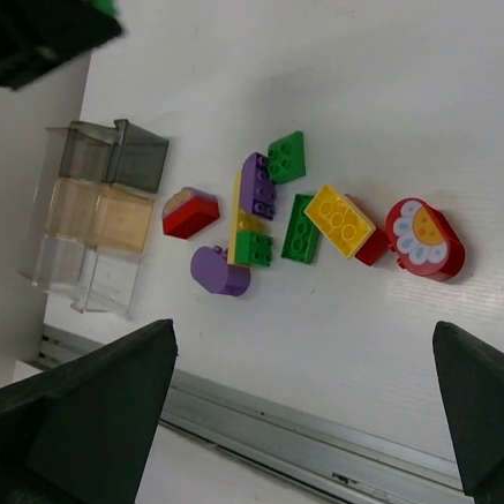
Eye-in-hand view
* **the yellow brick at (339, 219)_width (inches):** 1.4
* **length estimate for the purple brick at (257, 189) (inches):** 2.4
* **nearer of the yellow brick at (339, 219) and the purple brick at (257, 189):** yellow brick
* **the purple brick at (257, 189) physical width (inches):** 1.3
